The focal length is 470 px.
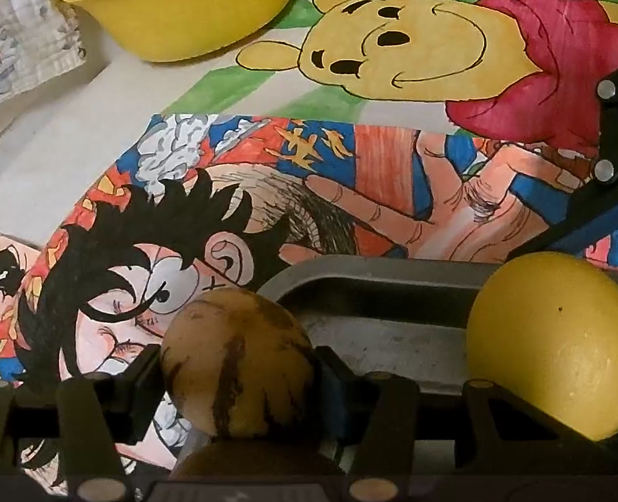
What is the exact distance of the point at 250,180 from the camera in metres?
0.249

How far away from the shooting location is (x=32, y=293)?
0.239 metres

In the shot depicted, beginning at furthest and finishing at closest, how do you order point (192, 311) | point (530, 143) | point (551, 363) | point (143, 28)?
1. point (143, 28)
2. point (530, 143)
3. point (192, 311)
4. point (551, 363)

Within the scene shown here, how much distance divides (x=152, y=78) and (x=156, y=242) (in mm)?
199

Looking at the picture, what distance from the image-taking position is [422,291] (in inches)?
6.82

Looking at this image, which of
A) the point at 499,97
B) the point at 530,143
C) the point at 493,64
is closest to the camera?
the point at 530,143

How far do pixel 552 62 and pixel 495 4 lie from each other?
0.088 meters

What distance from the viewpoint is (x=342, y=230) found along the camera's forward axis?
0.214 metres

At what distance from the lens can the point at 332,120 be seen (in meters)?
0.256

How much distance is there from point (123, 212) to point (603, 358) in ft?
0.824

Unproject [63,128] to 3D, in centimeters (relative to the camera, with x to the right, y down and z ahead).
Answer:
(-21.3, -10.9, 35.6)

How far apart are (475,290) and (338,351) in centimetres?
5.7

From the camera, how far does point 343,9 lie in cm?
35.0

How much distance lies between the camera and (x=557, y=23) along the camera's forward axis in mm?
276

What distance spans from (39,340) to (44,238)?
8.7 centimetres

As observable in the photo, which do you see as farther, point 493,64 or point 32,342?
point 493,64

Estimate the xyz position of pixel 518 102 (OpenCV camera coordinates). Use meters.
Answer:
(0.123, -0.083, 0.237)

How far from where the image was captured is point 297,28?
0.352 metres

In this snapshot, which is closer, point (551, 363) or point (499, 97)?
point (551, 363)

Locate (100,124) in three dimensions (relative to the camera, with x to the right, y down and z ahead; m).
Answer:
(-0.168, -0.105, 0.342)

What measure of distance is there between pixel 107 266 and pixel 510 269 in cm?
20.1

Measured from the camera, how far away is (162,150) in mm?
289

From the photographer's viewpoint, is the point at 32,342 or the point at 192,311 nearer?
the point at 192,311
